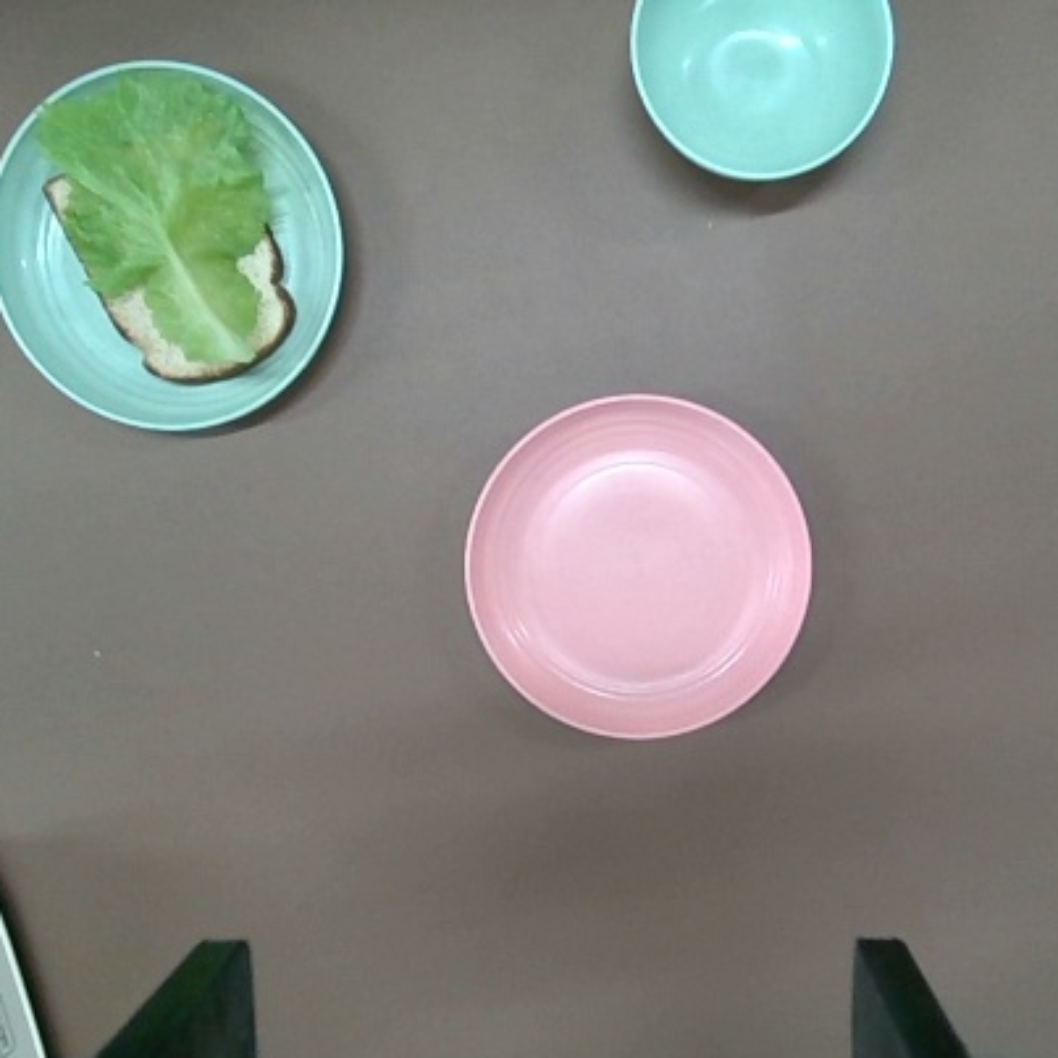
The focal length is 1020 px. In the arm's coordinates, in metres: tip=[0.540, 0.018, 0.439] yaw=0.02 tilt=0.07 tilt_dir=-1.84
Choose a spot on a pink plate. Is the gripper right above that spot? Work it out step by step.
Pink plate: pixel (639, 547)
Going straight down, the gripper lands at: (617, 569)
Gap right in the picture ≈ 0.012 m
Gap up in the picture ≈ 0.013 m
Picture right, in the arm's axes = (cos(yaw), sin(yaw)) = (cos(0.02), sin(0.02)) = (1.000, 0.020)
Picture up, in the arm's axes = (-sin(yaw), cos(yaw)) = (-0.020, 1.000)
Move = gap right × picture right + gap up × picture up = 0.012 × (1.000, 0.020) + 0.013 × (-0.020, 1.000) = (0.012, 0.013) m
Target = tip + move = (0.540, 0.018) + (0.012, 0.013) = (0.552, 0.031) m
Distance to move = √(0.012² + 0.013²) = 0.018 m
Lined up (within 0.02 m)? 0.018 < 0.02, so yes
